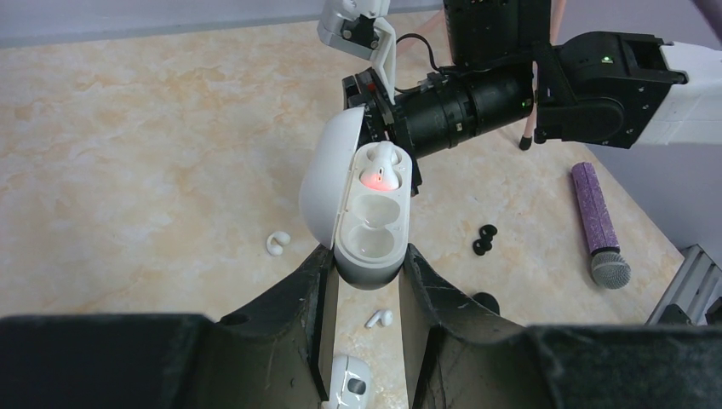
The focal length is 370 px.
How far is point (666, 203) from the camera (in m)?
0.75
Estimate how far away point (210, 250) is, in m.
0.38
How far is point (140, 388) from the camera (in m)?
0.03
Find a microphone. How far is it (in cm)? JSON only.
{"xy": [610, 267], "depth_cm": 54.9}
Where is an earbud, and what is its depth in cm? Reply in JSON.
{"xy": [380, 178], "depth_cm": 13.3}
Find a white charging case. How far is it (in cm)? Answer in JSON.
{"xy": [354, 215], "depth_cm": 12.2}
